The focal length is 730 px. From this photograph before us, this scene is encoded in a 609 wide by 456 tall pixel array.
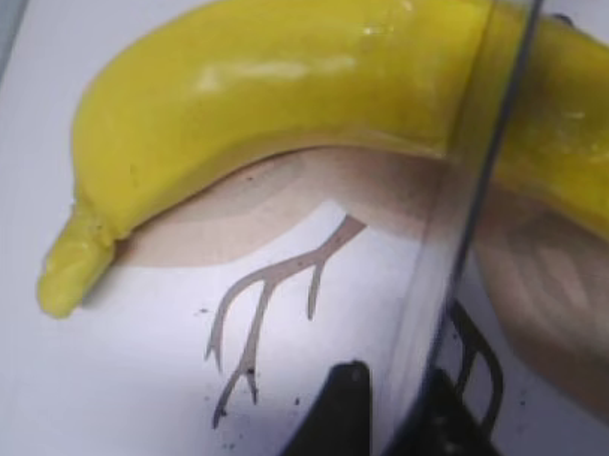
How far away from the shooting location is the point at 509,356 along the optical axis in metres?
0.15

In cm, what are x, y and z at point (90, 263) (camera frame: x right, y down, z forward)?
(-4.1, 0.7, 14.8)

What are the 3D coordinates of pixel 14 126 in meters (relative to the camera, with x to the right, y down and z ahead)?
(-0.061, -0.022, 0.164)

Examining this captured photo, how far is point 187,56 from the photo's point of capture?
12.4 centimetres

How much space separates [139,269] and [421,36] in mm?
79

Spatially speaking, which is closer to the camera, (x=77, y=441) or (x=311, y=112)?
(x=311, y=112)

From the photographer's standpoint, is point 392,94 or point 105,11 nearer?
point 392,94

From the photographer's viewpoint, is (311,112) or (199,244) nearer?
(311,112)

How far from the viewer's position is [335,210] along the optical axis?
0.16m

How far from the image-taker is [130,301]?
0.16m

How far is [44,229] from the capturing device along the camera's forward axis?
0.536 ft

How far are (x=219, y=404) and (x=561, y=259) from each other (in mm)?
79

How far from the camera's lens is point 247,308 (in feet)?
0.52

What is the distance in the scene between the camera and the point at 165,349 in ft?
0.53

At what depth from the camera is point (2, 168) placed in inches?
6.47

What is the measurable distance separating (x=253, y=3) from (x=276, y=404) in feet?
0.27

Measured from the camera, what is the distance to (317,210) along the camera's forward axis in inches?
6.14

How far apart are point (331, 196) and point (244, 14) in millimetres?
46

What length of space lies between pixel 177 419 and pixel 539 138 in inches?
3.78

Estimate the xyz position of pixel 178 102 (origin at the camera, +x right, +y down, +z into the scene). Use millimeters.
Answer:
(-21, -21, 126)

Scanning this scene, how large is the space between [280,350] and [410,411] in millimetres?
59
